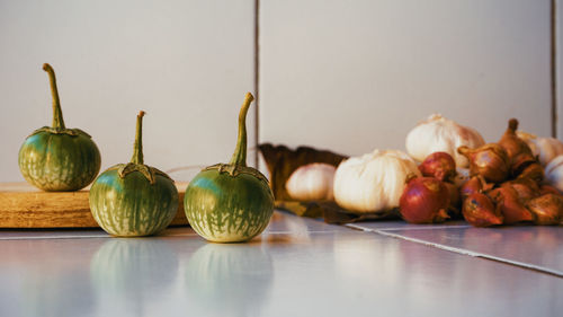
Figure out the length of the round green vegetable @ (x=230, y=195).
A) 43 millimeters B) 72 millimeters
B)
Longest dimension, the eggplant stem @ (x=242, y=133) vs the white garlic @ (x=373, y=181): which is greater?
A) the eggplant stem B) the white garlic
B)
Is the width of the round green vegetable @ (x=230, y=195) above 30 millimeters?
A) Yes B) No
A)
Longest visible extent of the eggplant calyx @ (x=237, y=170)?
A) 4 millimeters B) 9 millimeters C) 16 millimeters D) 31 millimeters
D)
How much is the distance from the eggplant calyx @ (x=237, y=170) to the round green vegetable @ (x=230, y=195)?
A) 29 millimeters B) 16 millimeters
B)
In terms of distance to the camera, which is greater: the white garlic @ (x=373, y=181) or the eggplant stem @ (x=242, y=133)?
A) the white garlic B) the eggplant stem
A)
